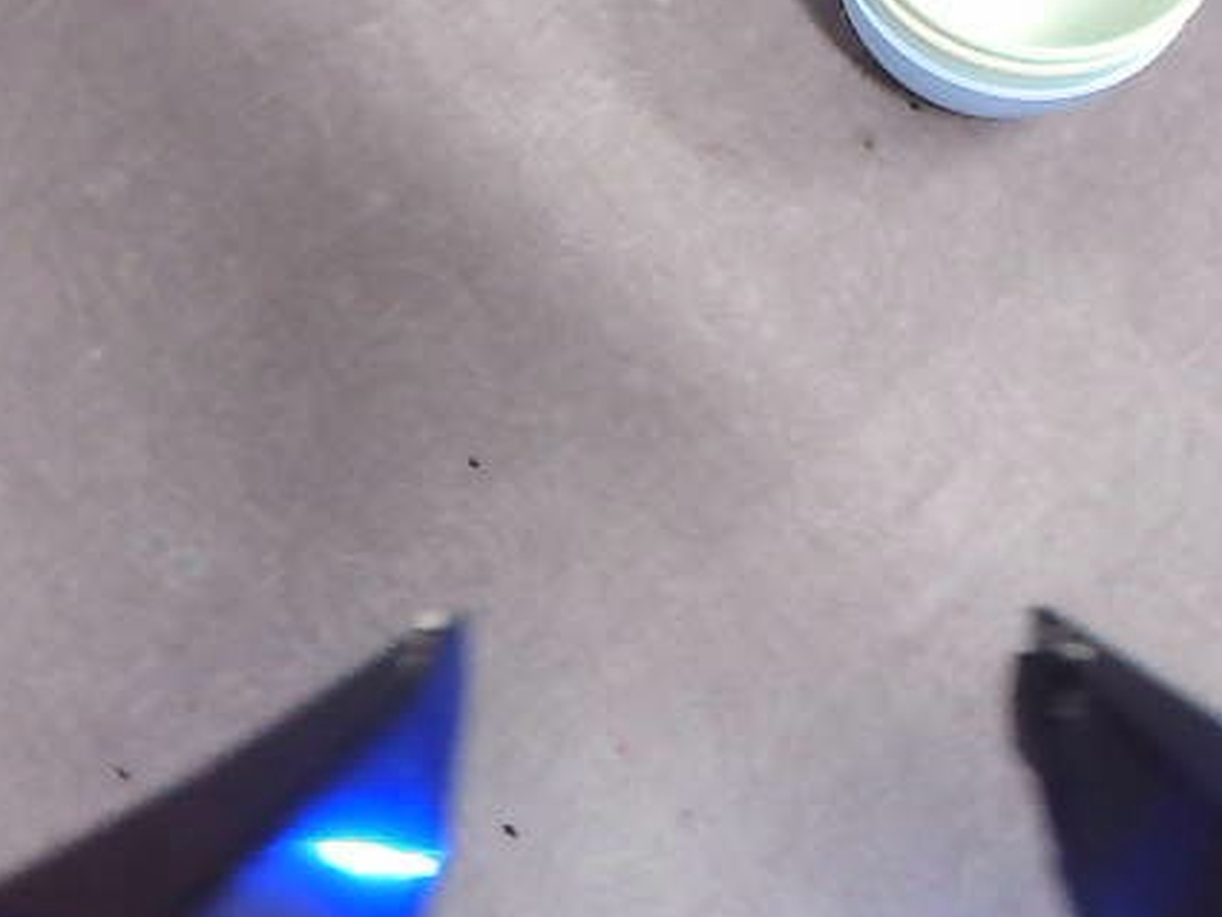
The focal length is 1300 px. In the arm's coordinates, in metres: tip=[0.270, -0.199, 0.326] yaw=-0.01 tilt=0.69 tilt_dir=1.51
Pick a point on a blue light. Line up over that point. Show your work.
Blue light: pixel (360, 858)
Going straight down, the gripper lands at: (704, 789)
Error right in the image ≈ -0.028 m
Error up in the image ≈ -0.019 m
Image right, in the arm's axes = (cos(yaw), sin(yaw)) = (cos(-0.01), sin(-0.01)) = (1.000, -0.010)
Image up, in the arm's axes = (-sin(yaw), cos(yaw)) = (0.010, 1.000)
Move = error right × image right + error up × image up = -0.028 × (1.000, -0.010) + (-0.019) × (0.010, 1.000) = (-0.028, -0.019) m
Target = tip + move = (0.270, -0.199) + (-0.028, -0.019) = (0.242, -0.218) m
Length of the move = √((-0.028)² + (-0.019)²) = 0.034 m
Lined up before the move (within 0.02 m)? 0.034 ≥ 0.02, so no
